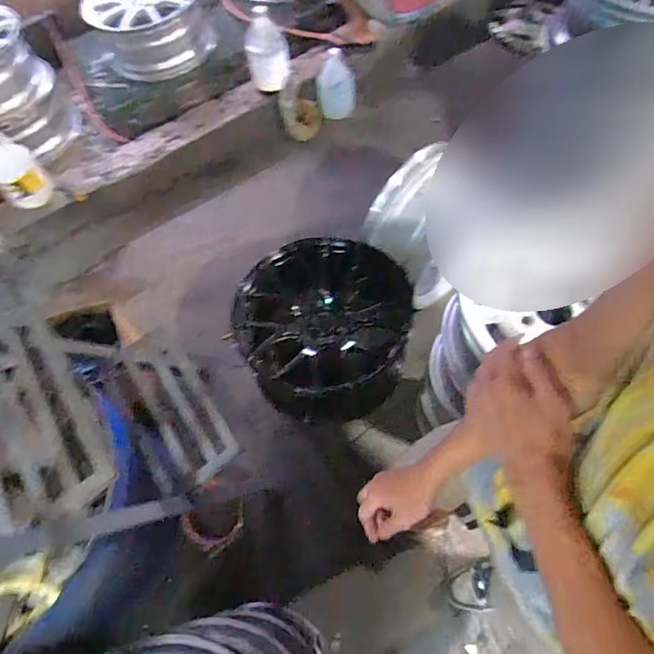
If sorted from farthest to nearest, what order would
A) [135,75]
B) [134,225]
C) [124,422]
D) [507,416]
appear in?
[134,225], [135,75], [124,422], [507,416]

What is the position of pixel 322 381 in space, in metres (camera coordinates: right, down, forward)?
(-0.013, 0.161, 1.361)

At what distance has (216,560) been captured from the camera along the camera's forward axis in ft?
4.144

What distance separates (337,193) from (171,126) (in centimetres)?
67.1

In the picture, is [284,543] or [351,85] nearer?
[284,543]

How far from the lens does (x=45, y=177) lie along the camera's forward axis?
1589mm

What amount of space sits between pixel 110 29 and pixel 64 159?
1.542 ft

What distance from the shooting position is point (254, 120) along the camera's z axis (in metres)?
1.791

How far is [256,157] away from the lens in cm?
196.2

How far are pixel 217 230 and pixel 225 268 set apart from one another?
293 mm

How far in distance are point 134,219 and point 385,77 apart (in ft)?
3.835

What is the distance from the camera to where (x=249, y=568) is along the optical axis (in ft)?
4.194

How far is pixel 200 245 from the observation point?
1913 mm

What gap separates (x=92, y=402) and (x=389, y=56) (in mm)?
1643

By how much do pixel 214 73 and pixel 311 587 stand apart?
1737mm

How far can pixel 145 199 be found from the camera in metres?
1.877

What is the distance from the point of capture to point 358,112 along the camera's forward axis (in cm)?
192.8

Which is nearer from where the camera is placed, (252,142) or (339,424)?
(339,424)

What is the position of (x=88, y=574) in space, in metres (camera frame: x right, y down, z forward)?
(-0.586, 0.607, 1.137)

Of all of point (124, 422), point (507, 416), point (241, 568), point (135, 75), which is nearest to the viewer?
point (507, 416)

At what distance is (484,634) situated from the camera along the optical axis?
1.155m

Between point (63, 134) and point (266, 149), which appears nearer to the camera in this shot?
point (63, 134)

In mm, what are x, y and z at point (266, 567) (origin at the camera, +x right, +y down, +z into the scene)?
(-167, 667, 1284)
